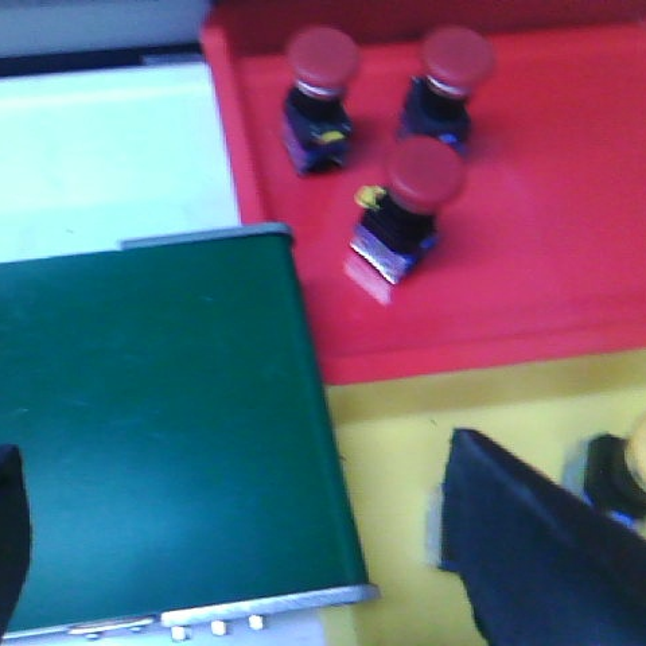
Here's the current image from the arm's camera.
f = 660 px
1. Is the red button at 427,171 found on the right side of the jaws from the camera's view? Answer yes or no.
Yes.
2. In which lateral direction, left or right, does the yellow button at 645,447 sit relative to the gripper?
Right.
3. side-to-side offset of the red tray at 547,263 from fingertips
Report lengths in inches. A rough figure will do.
7in right.
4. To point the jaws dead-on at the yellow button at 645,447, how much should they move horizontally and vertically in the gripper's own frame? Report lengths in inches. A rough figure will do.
6in right and 3in down.
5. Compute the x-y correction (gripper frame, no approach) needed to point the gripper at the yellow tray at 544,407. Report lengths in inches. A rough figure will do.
6in right and 4in down.
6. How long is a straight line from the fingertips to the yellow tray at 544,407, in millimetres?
278mm.
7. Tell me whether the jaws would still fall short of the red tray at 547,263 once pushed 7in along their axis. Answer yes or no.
Yes.
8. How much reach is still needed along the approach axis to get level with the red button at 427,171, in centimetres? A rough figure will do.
22cm.
